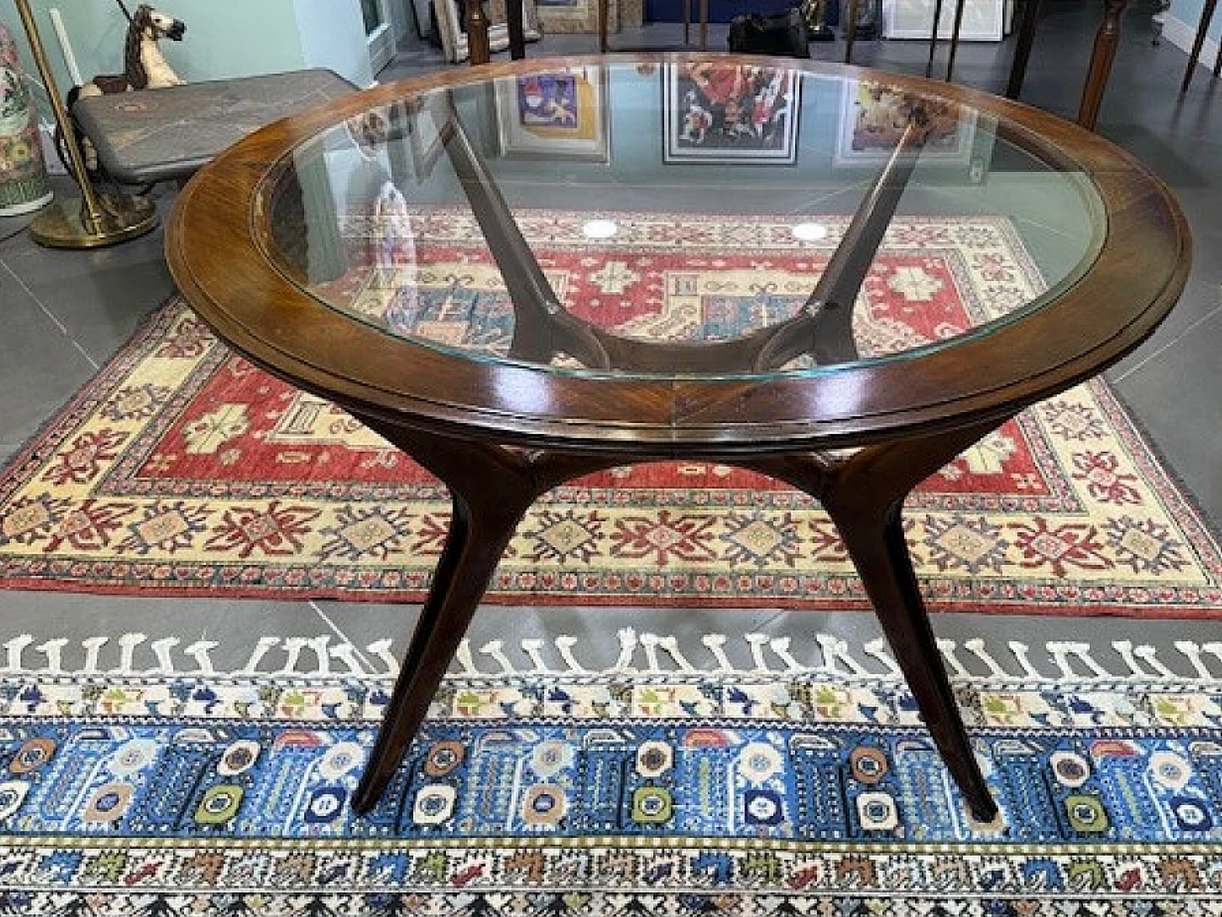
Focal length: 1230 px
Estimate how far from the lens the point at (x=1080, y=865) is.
1.62 m
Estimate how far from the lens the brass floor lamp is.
3.17 m
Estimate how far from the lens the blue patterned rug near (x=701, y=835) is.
1.64 m
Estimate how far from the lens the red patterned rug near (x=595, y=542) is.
2.13 m
